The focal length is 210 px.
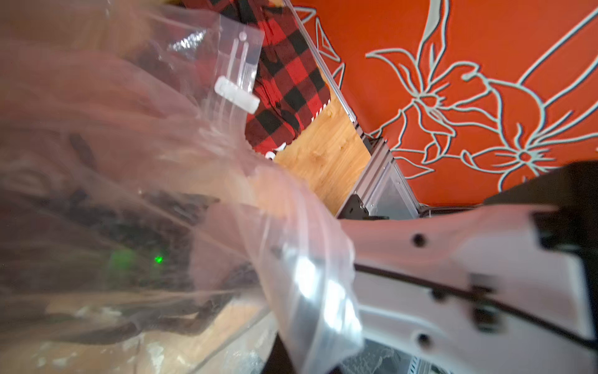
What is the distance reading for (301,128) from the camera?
0.417 metres

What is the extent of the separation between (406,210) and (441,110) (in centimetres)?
29.3

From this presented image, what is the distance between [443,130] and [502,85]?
0.437 ft

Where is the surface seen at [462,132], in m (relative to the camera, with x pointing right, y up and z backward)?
(0.382, 0.109, -0.498)

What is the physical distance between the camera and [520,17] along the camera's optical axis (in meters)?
0.341

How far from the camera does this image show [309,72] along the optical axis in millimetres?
428

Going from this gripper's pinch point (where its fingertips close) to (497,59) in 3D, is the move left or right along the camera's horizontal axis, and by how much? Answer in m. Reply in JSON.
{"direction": "right", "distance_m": 0.361}

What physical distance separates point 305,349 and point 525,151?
0.621 metres

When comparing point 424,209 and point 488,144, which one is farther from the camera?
point 424,209

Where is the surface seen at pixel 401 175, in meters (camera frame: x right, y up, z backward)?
(0.319, 0.019, -0.670)

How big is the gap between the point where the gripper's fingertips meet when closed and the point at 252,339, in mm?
314

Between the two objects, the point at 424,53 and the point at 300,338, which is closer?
the point at 300,338

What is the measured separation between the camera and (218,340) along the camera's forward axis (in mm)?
307

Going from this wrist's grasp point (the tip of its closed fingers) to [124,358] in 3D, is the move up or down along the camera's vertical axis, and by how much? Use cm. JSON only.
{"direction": "down", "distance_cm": 14.4}

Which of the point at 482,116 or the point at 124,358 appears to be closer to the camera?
the point at 124,358

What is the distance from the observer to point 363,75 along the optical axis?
1.798ft

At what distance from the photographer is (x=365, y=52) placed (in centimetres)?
51.0

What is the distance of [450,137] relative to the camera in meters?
0.522

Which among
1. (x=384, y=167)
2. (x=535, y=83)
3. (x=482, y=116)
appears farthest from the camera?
(x=384, y=167)

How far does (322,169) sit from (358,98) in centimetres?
25.9

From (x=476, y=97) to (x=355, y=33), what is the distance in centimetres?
29.7

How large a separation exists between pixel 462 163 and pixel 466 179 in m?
0.049

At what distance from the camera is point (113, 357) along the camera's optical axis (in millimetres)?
240

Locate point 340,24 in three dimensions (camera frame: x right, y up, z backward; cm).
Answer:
(9.3, 35.1, -50.2)

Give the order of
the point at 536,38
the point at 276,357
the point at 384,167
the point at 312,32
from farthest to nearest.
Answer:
the point at 384,167, the point at 312,32, the point at 536,38, the point at 276,357

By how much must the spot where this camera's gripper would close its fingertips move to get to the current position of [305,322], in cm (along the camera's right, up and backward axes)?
(0.1, 0.1, 1.7)

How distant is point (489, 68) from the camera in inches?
15.79
